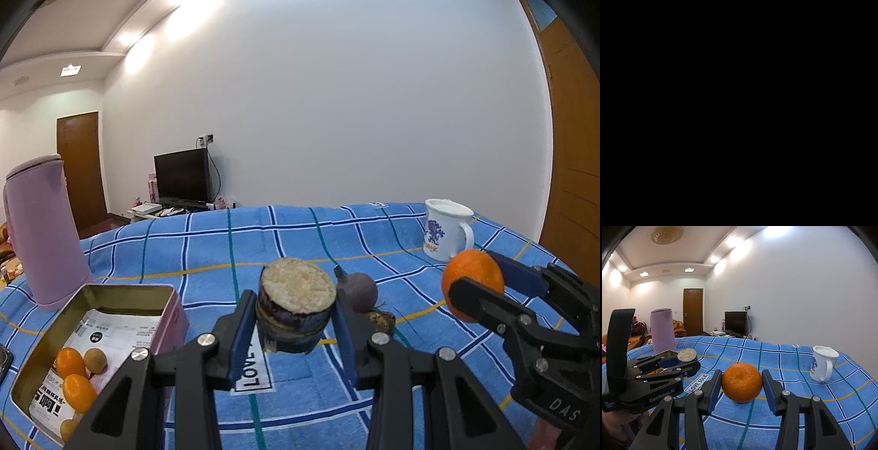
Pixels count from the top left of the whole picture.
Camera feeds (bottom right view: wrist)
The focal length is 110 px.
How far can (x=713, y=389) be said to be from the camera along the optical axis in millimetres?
82

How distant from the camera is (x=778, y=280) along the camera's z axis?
1.283 m

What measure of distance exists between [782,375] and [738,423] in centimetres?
21.0

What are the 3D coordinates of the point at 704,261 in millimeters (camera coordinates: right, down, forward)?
(-1265, -2878, 2682)

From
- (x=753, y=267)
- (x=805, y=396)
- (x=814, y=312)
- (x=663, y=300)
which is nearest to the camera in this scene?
(x=805, y=396)

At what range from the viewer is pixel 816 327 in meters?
0.999

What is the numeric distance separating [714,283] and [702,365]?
3583 mm

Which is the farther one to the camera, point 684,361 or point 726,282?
point 726,282

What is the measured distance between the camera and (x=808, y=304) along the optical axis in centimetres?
102.7

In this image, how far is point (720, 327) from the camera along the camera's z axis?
3028 millimetres

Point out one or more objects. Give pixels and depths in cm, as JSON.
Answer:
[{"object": "orange", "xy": [742, 382], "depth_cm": 10.1}]

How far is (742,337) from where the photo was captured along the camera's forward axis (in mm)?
1938

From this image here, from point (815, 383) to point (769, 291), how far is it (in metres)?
1.554

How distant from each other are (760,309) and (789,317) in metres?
0.569

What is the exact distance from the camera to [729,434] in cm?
12.9

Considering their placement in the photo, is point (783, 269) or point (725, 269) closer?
point (783, 269)

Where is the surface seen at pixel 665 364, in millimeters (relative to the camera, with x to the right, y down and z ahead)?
(-135, 35, 153)

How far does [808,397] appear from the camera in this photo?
0.188 meters
